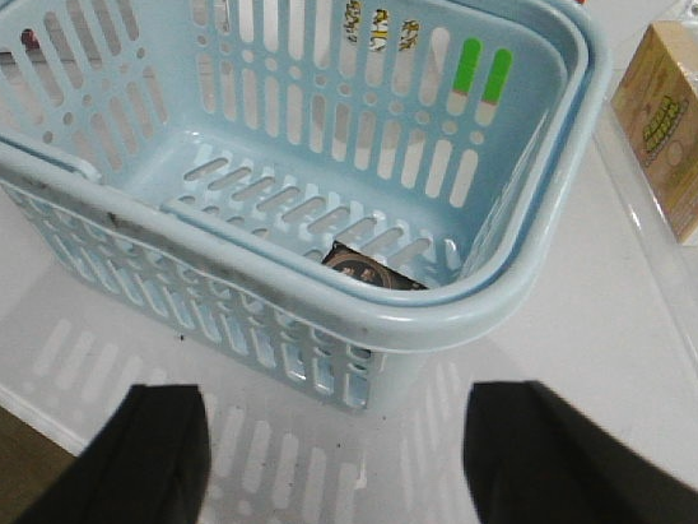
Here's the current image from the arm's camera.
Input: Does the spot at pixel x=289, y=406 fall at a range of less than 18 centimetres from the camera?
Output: no
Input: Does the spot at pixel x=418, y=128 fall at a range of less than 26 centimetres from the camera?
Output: no
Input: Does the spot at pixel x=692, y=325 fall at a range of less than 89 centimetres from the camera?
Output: yes
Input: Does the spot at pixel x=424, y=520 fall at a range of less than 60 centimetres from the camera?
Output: yes
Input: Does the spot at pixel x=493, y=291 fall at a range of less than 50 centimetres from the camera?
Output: yes
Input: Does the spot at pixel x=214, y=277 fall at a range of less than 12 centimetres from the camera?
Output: no
